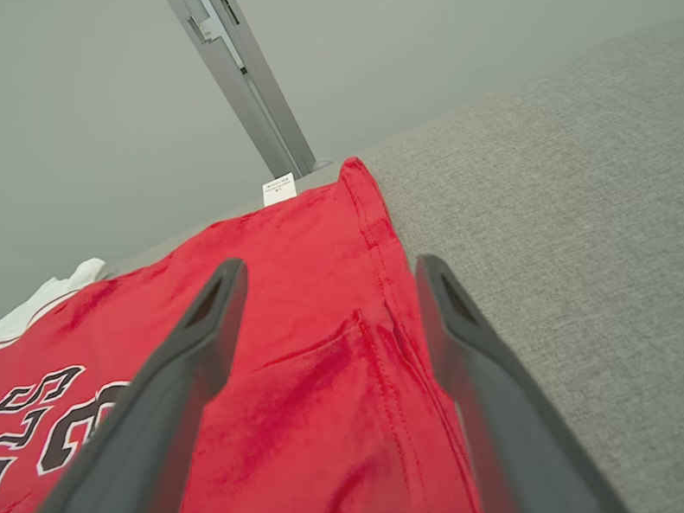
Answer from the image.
How far do you reckon pixel (34, 148) is from pixel (216, 469)? Measure in centimetres.
Answer: ~63.8 cm.
What's the range from the camera to pixel (34, 148)? Measure in centimetres.
Answer: ~59.7 cm.
At what distance from the camera does pixel (280, 373) appear? Measure in centimetres.
Answer: ~19.2 cm.
Need the farther of pixel (216, 469) and pixel (208, 337) from the camera.
Answer: Pixel (216, 469).
How far from the camera would you say pixel (457, 169) is? Measure in centimetres.
Answer: ~27.4 cm.
Compute the depth of pixel (266, 102) in camera coordinates. Measure in centimetres.
Answer: ~60.9 cm.
In the actual world, pixel (18, 298) is how far from pixel (280, 373)? Measure in centimetres.
Answer: ~81.0 cm.
Estimate the camera's range to pixel (18, 298). Measure in centimetres.
Answer: ~75.8 cm.
